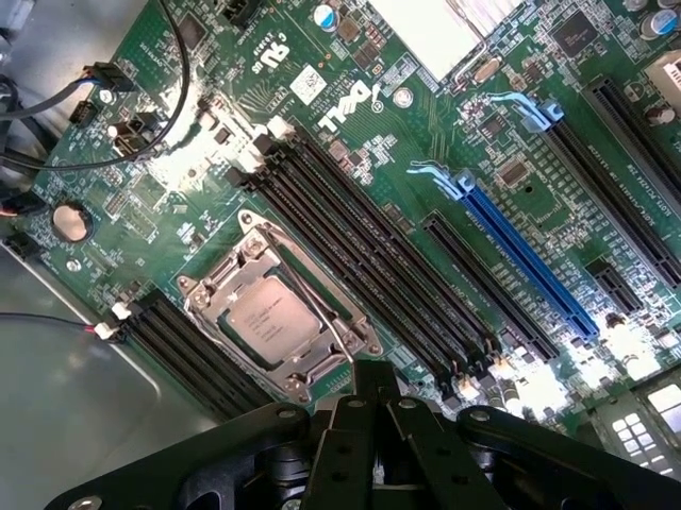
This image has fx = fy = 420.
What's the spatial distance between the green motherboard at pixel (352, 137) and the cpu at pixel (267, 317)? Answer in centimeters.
About 10.1 centimeters, straight-line.
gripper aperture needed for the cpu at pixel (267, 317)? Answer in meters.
I'd estimate 0.040 meters.
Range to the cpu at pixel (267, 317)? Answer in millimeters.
It's roughly 221 millimeters from the lens.
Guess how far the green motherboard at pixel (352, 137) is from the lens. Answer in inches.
I'd estimate 7.4 inches.
